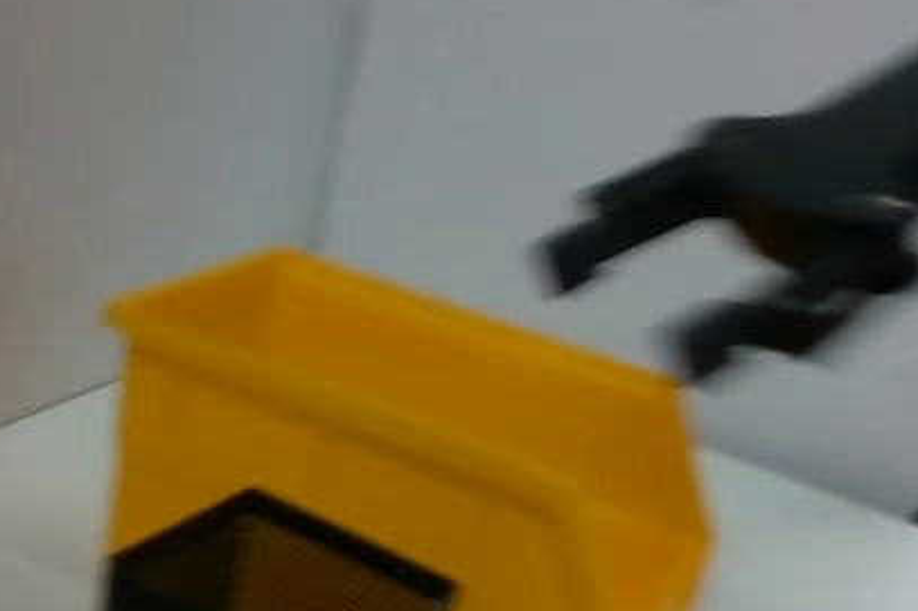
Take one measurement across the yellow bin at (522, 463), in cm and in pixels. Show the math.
Actual span ≈ 23.4 cm
Edge pixels: (124, 409), (691, 604)
Span in the image = √((691 - 124)² + (604 - 409)²) = 600 px
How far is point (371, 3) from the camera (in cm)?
86.6
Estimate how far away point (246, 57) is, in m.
0.756
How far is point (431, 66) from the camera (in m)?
0.864
